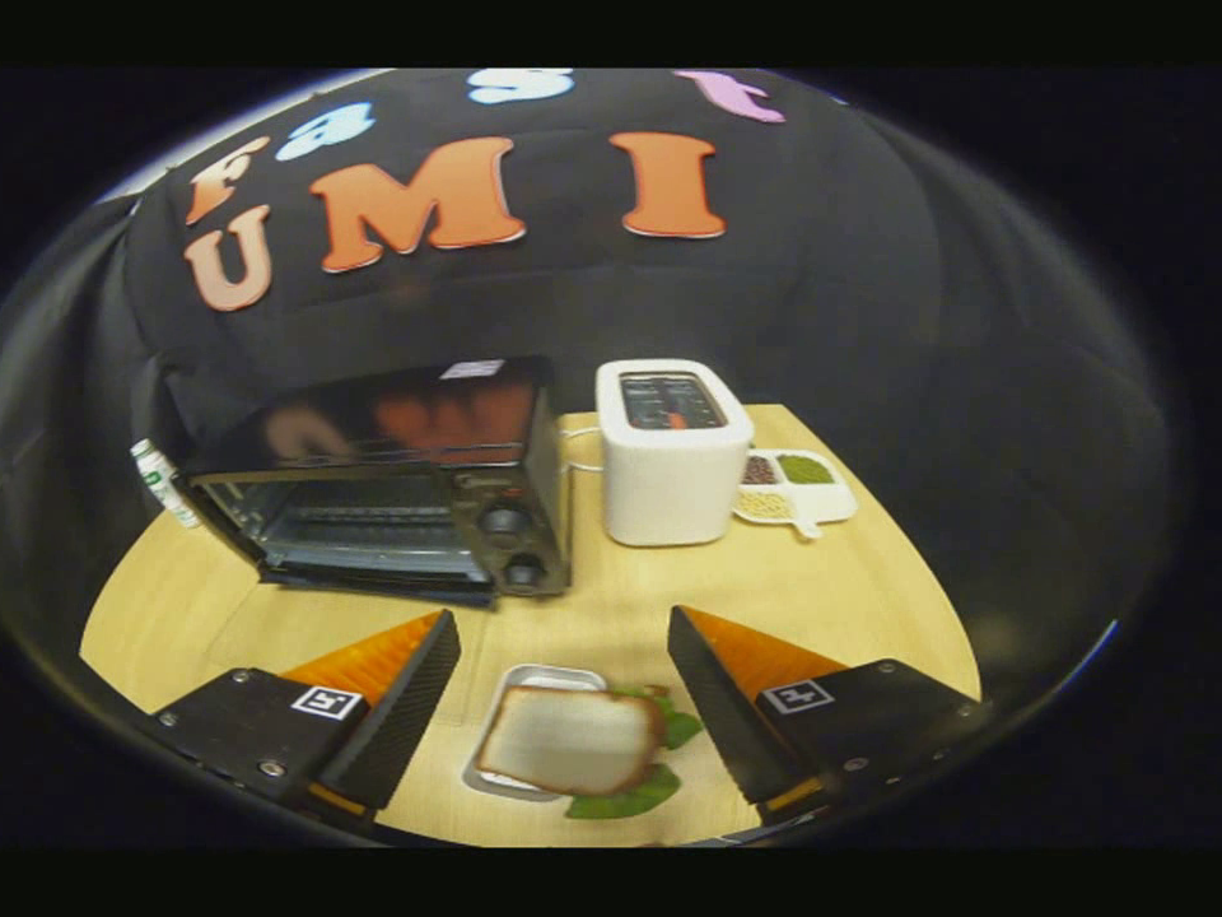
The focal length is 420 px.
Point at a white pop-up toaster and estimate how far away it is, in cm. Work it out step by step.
Location: (674, 422)
Endpoints: (603, 454), (748, 448)
Apparent span = sqrt((748 - 603)**2 + (454 - 448)**2) = 145 px
Physical span ~ 12.0 cm
Depth = focal length * physical span / apparent span = 420 * 12.0 / 145 = 34.8 cm
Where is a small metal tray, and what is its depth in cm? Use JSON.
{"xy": [537, 676], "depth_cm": 28.7}
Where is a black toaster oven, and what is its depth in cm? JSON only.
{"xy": [414, 520], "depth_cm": 41.9}
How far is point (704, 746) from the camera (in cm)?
22.6
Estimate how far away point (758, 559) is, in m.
0.386
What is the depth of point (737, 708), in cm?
7.7
